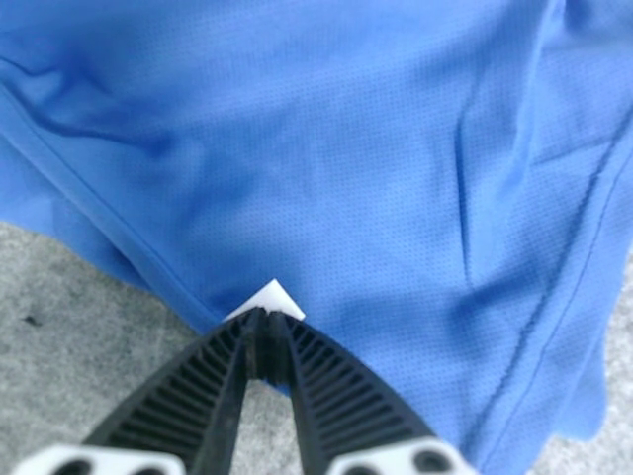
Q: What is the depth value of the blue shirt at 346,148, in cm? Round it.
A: 14
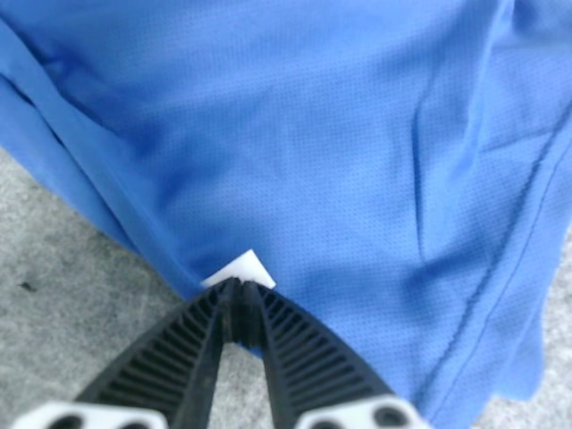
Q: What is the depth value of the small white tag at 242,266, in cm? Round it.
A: 14
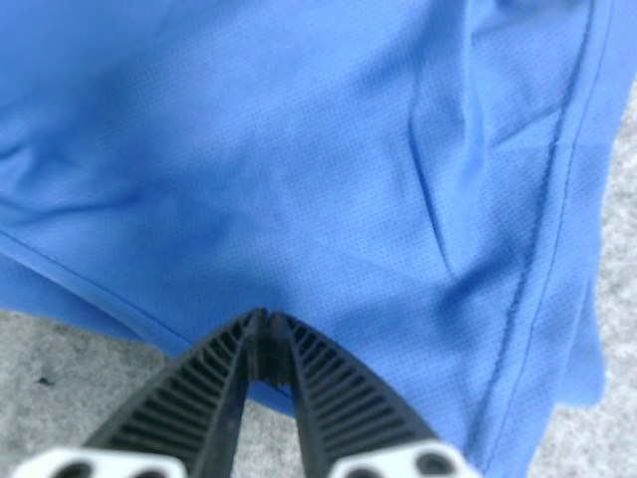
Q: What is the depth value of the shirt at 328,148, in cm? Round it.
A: 15
